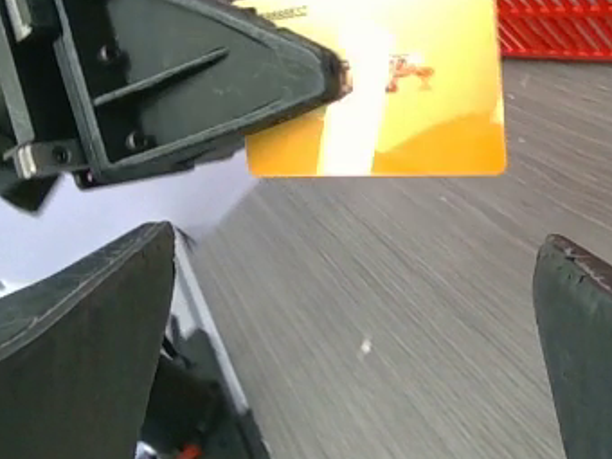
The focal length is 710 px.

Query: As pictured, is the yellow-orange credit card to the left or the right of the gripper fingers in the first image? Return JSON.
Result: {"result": "right"}
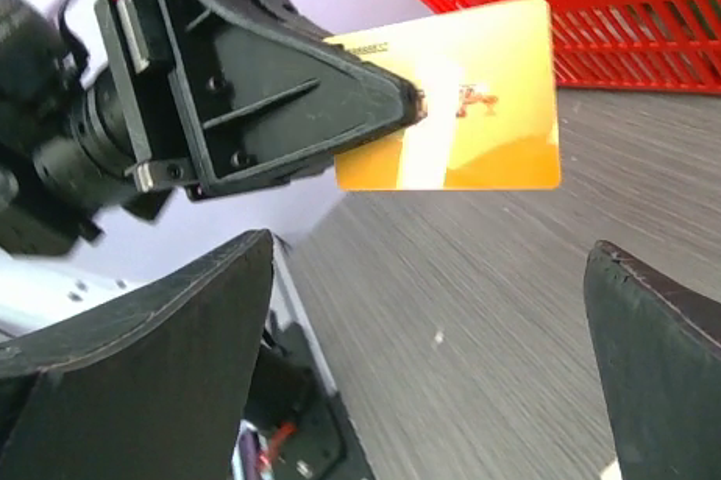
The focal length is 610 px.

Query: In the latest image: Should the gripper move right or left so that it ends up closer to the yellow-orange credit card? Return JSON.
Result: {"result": "right"}
